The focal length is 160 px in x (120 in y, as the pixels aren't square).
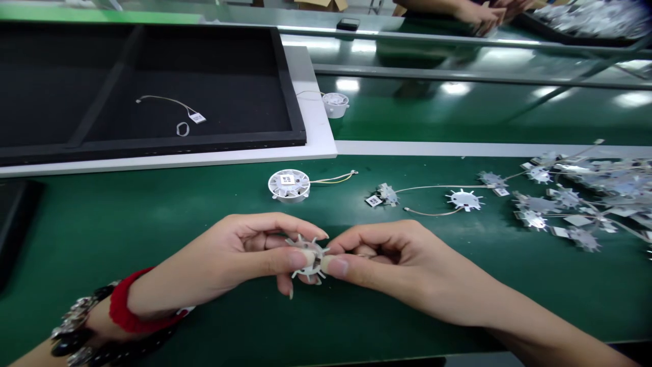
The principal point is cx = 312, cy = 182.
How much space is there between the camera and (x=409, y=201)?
0.743ft

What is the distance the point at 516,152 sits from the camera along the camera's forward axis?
0.29 m

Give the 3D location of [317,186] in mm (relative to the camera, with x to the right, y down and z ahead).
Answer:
(7, 8, 227)

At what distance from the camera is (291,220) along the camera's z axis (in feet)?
0.40

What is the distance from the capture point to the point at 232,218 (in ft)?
0.41

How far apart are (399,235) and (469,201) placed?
190 millimetres

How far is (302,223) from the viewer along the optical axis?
12.0 cm

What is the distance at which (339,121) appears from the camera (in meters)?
1.70

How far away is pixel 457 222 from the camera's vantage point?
214 millimetres

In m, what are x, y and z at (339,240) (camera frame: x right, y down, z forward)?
(0.021, 0.059, 0.121)

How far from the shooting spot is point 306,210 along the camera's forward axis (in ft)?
0.69

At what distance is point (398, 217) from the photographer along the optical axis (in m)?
0.21

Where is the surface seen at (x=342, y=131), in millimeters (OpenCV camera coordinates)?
(297, -676, 1596)

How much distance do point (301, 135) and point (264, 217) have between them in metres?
0.16
